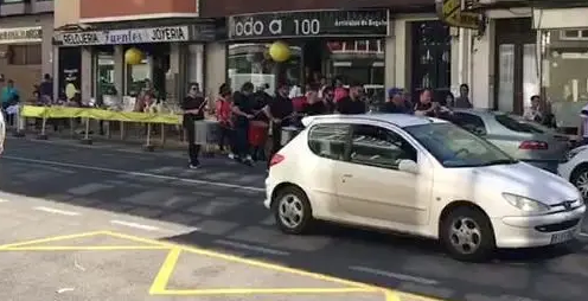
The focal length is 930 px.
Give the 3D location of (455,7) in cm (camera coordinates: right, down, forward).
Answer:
(362, -320, 2070)

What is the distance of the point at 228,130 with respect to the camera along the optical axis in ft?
64.6

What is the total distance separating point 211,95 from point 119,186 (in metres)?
11.8

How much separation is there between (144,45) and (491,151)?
21353 millimetres

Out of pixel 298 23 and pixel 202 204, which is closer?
pixel 202 204

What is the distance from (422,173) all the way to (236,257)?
2.04 m

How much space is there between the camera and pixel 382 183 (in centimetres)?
971

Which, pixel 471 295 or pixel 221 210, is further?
pixel 221 210

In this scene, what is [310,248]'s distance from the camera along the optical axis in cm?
989

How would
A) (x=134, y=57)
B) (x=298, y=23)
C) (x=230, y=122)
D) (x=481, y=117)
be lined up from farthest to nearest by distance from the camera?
(x=134, y=57) > (x=298, y=23) > (x=230, y=122) > (x=481, y=117)

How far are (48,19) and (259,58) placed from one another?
12.7 meters

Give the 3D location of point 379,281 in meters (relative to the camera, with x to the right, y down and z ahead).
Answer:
(0.76, 1.16, 8.28)

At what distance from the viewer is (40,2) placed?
35.8m

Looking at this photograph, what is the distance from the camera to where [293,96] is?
75.6 ft

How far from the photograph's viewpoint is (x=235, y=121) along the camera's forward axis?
18.9m

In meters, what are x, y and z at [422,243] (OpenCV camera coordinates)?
(1.39, 1.00, 10.05)

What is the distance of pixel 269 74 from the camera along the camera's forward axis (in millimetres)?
26003

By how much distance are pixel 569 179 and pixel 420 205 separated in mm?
5129

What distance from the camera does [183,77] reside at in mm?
28801

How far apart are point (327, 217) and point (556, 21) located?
10.8 metres

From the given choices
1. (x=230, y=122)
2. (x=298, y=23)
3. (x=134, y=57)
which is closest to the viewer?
(x=230, y=122)

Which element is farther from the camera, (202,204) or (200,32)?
(200,32)

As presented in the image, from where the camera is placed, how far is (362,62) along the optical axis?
944 inches
